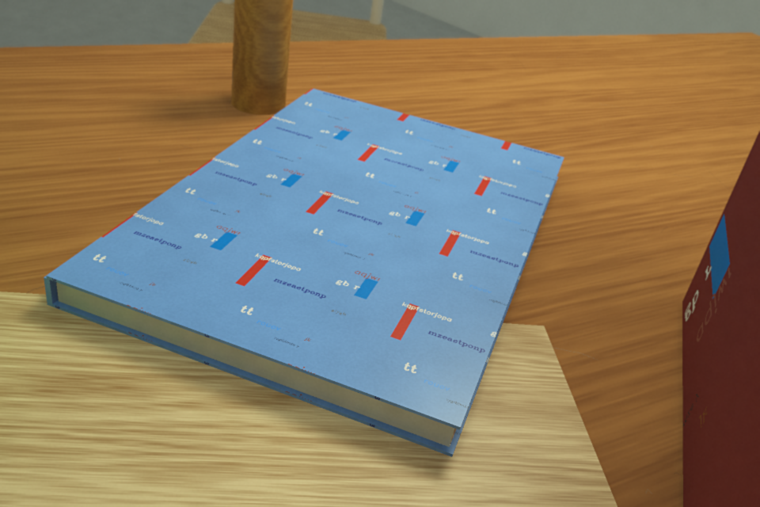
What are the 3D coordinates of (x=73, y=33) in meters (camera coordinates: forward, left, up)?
(2.859, 1.180, 0.845)

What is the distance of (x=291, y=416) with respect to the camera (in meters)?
0.198

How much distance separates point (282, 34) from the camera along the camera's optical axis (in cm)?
34.1

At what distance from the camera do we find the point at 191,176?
275 mm

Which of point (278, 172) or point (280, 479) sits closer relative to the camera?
point (280, 479)

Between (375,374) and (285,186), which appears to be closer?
(375,374)

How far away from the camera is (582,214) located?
31.8cm

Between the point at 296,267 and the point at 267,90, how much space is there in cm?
14.4

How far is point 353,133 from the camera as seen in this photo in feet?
1.074

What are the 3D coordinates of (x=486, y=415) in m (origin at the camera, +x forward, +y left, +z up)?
(0.208, -0.030, -0.045)

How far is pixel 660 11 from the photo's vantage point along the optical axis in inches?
116.48

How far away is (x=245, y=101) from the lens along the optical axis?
13.96 inches

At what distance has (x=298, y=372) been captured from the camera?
7.91 inches

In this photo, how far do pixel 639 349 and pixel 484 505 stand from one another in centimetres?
9.1

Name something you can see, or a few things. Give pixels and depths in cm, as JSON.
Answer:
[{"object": "book", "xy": [331, 262], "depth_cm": 24.1}]

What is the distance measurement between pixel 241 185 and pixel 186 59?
163mm

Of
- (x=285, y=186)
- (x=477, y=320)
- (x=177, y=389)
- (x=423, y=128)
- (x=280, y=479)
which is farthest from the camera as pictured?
(x=423, y=128)

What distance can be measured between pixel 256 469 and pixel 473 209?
0.141 metres
